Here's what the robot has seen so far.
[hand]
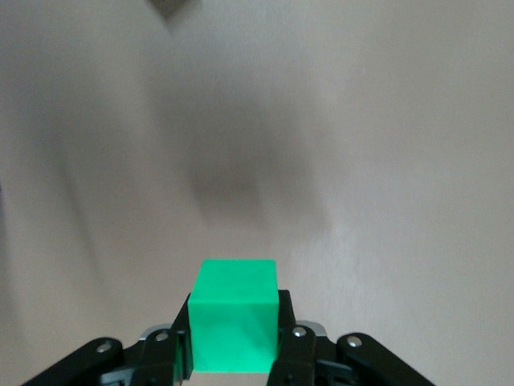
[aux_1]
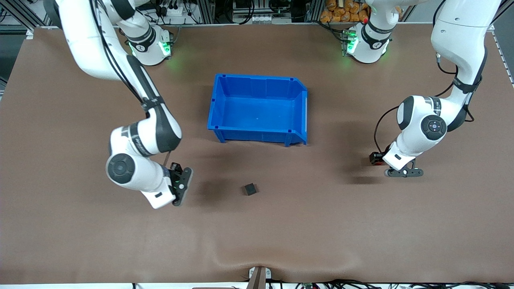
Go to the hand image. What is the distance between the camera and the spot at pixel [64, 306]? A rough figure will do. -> Approximately 0.28 m.
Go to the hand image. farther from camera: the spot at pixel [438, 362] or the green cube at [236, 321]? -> The spot at pixel [438, 362] is further.
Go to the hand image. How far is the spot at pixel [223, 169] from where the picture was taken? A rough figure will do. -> Roughly 0.26 m.
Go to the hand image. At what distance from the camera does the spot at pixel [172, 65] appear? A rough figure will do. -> 0.26 m.
